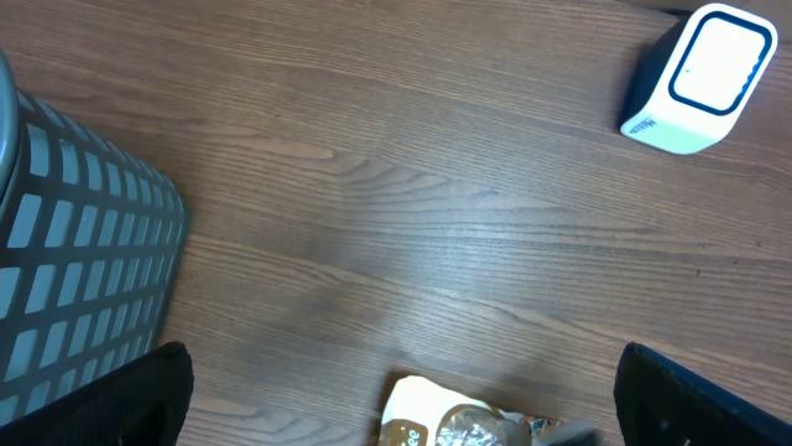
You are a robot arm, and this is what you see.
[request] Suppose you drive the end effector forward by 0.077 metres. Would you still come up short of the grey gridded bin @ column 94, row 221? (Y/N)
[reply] Y
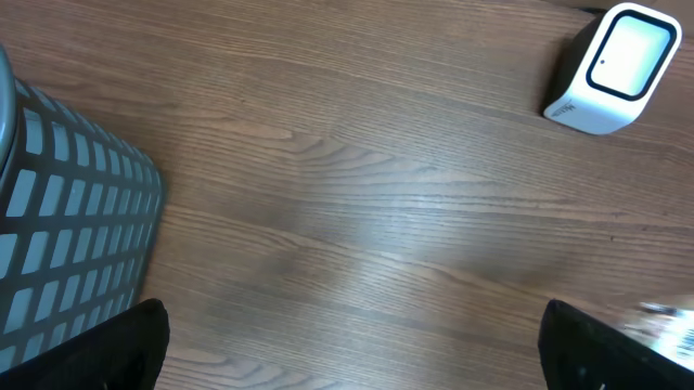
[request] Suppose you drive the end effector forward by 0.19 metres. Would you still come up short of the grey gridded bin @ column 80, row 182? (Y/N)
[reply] N
